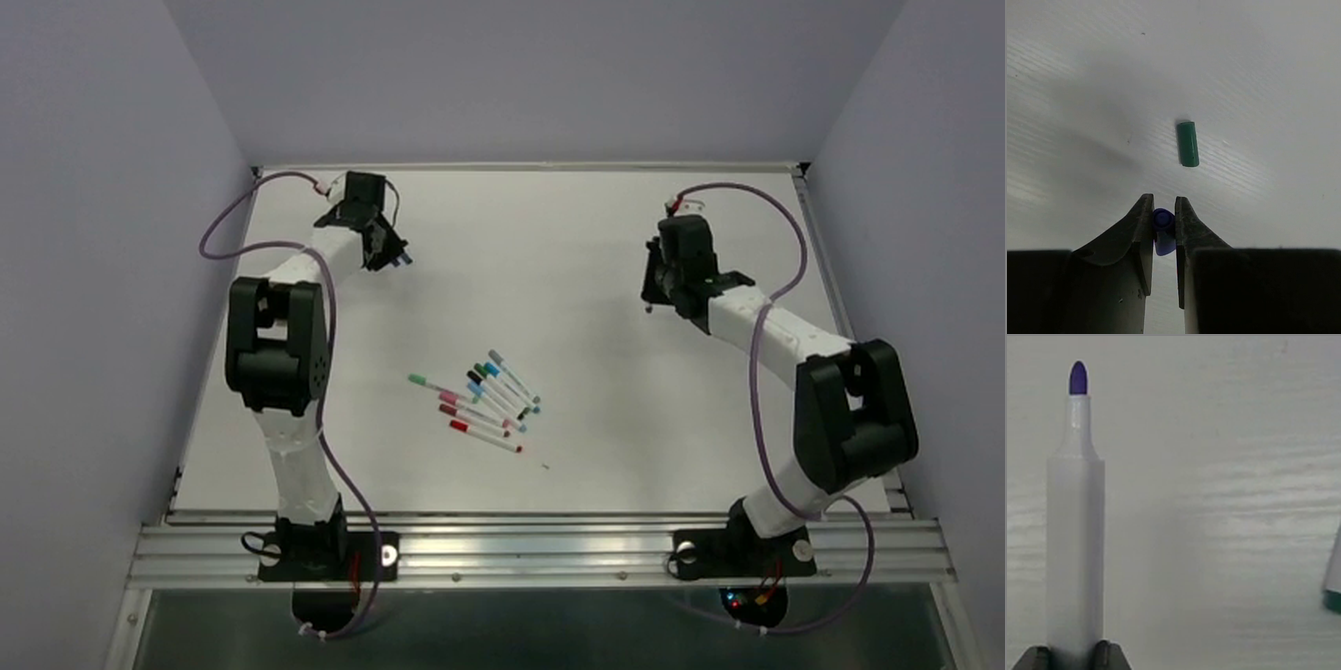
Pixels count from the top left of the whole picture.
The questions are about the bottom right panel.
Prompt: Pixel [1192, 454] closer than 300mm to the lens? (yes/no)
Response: Yes

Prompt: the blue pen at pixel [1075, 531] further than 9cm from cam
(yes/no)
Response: Yes

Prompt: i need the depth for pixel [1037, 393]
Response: 23.1cm

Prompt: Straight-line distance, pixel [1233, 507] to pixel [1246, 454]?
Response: 1.9cm

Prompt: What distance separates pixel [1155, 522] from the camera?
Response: 22.9cm

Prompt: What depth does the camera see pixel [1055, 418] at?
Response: 23.0cm

